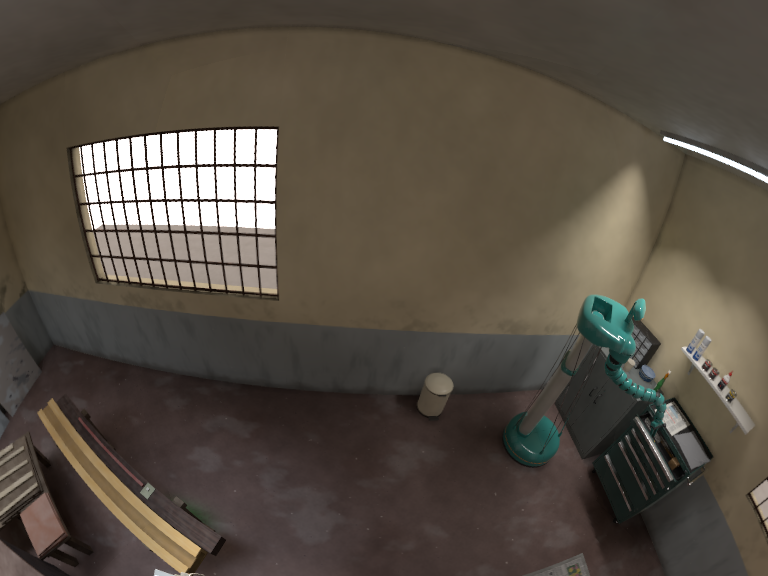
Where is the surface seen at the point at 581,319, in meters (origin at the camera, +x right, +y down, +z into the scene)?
(1.231, 0.196, 1.688)

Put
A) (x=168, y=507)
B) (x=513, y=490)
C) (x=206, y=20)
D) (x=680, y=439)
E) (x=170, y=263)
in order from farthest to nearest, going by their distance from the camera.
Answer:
1. (x=170, y=263)
2. (x=513, y=490)
3. (x=680, y=439)
4. (x=168, y=507)
5. (x=206, y=20)

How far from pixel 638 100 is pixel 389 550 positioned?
3.15 meters

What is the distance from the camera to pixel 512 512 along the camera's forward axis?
1.88 meters

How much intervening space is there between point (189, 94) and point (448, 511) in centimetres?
328.7

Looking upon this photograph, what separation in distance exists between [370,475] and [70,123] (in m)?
3.52

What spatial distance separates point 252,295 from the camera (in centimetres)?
218.8

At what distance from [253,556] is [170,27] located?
3121mm

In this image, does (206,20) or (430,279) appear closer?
(206,20)

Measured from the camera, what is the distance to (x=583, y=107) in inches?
60.72

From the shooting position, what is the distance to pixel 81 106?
46.81 inches

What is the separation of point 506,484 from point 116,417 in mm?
3460

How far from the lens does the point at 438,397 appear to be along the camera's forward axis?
249.2 cm

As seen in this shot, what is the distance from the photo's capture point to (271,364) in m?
2.53

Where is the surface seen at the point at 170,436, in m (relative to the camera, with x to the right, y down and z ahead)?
(-1.780, 1.238, 1.996)

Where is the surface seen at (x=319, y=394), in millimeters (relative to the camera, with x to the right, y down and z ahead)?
(-589, 973, 2722)

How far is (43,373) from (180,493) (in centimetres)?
239.6

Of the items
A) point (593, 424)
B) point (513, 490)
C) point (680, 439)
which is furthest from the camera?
point (593, 424)

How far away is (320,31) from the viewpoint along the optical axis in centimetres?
127.4

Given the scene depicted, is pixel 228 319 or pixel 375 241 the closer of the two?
pixel 375 241

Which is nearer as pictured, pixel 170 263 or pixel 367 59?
pixel 367 59

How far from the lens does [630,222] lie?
6.635 feet

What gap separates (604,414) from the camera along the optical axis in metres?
2.15
